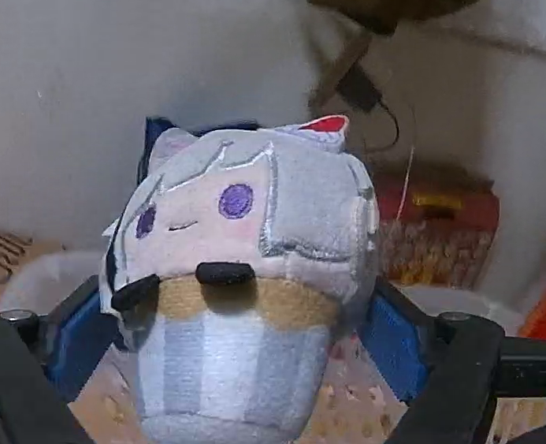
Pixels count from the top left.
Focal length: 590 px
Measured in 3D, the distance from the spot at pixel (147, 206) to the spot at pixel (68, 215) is 33.4 in.
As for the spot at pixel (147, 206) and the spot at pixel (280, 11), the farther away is the spot at pixel (280, 11).
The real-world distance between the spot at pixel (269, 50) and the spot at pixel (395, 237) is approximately 14.8 in.
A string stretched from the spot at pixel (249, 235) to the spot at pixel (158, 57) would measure 30.6 in.
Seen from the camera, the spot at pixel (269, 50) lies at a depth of 33.9 in.
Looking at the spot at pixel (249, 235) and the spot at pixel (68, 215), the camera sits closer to the spot at pixel (249, 235).
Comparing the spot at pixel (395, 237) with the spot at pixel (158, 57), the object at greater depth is the spot at pixel (395, 237).
